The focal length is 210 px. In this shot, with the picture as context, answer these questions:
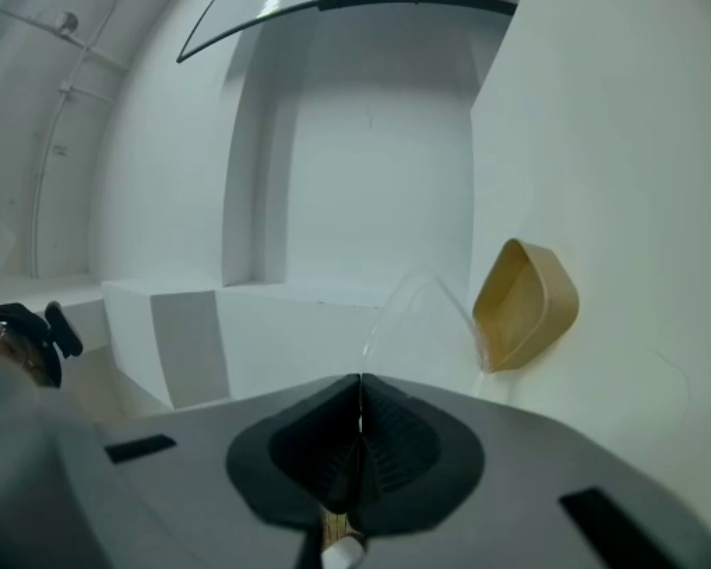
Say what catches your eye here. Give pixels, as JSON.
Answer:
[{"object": "clear lid", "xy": [421, 318]}]

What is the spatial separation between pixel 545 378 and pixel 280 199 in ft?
2.720

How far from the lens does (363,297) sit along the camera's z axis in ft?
1.966

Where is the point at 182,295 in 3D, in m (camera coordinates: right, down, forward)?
(-0.527, 0.039, 0.542)

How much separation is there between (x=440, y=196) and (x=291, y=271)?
1.855 ft

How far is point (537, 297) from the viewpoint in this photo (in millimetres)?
203

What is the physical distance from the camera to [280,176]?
69.5 centimetres

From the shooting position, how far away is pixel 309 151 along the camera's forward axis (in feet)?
2.169

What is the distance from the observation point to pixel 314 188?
2.219ft

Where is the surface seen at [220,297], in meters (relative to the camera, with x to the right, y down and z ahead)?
(-0.424, 0.042, 0.599)

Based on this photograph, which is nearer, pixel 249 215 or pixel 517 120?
pixel 517 120

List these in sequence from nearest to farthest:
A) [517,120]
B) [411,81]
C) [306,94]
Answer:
[517,120], [411,81], [306,94]

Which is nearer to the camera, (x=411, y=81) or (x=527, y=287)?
(x=527, y=287)

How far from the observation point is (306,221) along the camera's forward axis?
69.9cm

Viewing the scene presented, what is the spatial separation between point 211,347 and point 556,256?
85.0 centimetres

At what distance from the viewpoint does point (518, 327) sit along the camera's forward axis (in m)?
0.236

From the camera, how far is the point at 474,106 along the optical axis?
1.192ft

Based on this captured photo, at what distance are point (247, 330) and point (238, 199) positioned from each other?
44.3 cm
